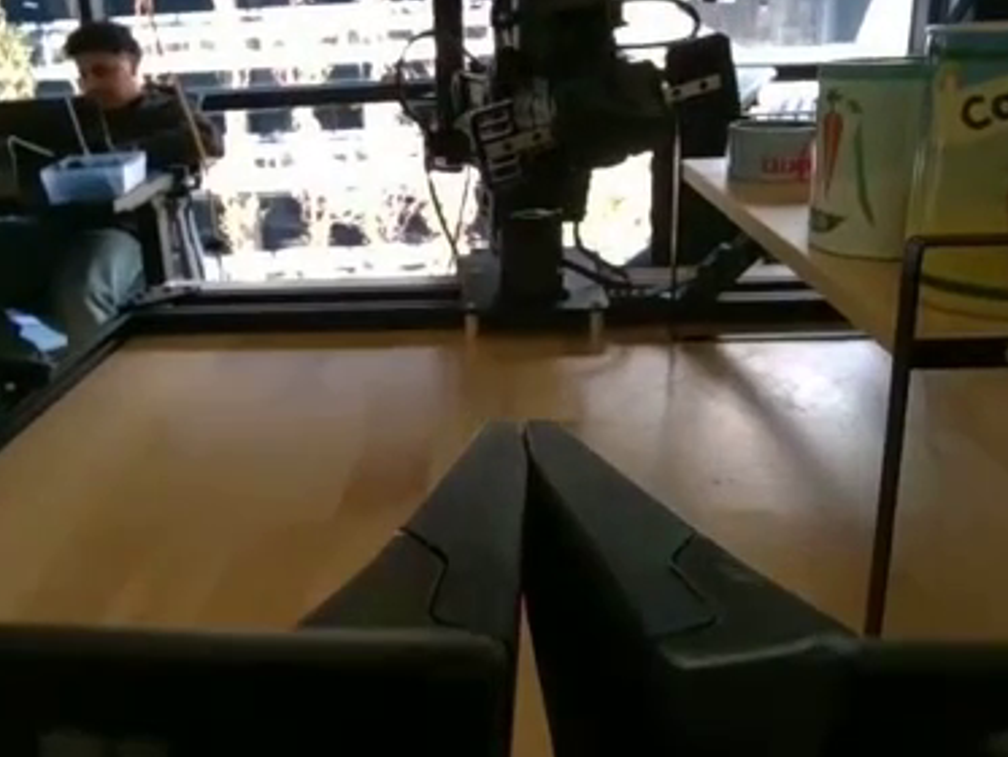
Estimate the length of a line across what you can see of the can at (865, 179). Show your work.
True size: about 8.2 cm
Opposite edges: (860, 254), (875, 60)
Size in the image = sqrt((875 - 860)^2 + (254 - 60)^2) = 195 px
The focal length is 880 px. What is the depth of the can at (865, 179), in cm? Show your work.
Depth = focal length * true size / size in the image = 880 * 8.2 / 195 = 37.0 cm
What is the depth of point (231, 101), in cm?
336.4
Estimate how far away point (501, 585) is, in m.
0.065
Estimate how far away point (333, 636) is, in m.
0.036
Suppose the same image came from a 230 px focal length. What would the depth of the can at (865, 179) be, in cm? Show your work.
Depth = focal length * true size / size in the image = 230 * 8.2 / 195 = 9.7 cm
